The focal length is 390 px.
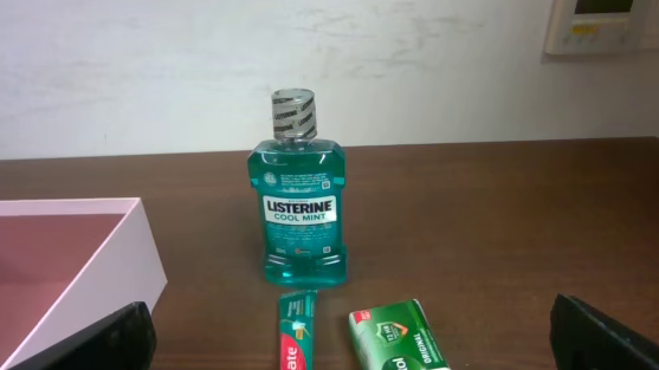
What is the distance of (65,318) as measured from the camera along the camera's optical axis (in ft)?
0.742

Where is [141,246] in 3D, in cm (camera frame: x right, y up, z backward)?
(-15.3, -5.0, -31.5)

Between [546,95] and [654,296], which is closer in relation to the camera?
[654,296]

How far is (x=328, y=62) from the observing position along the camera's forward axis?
571 millimetres

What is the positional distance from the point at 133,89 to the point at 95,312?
1.407ft

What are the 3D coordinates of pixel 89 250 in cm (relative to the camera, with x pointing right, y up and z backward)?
(-21.1, -5.7, -34.0)

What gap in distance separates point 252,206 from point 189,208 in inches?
3.07

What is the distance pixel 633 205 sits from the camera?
456 millimetres

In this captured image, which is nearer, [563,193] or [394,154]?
[563,193]

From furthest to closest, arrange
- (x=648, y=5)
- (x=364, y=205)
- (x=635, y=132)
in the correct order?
(x=635, y=132), (x=648, y=5), (x=364, y=205)

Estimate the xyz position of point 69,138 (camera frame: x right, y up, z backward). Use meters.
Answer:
(-0.420, 0.075, -0.623)

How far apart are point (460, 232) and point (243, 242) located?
0.782 feet

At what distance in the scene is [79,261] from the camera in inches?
13.67

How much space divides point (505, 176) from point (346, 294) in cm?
31.7

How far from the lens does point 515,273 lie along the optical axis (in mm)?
359

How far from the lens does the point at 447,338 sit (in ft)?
0.980

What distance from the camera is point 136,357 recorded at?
88mm

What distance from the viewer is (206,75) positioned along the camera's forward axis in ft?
1.892

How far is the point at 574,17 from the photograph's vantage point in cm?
52.8

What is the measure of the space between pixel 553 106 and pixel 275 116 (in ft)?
1.690

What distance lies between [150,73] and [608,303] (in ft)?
2.053

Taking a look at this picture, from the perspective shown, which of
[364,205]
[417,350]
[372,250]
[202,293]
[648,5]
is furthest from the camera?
[648,5]

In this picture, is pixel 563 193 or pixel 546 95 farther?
pixel 546 95
